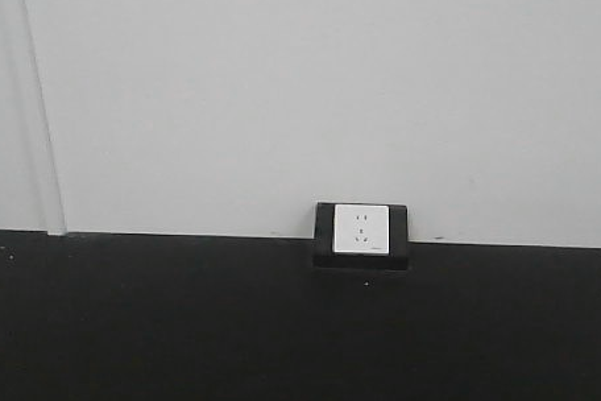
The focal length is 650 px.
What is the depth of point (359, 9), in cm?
92.1
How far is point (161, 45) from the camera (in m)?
0.96
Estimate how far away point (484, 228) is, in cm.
105.4
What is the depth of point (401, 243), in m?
1.00
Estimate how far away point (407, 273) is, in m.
0.99
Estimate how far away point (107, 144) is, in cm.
103.4
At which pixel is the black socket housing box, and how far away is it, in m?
(400, 255), 0.990 m
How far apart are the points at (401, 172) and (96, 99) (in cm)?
48.7
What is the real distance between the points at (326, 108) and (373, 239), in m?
0.21
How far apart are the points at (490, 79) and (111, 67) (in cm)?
57.0
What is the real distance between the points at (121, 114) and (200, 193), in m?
0.17
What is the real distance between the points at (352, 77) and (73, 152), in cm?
46.8
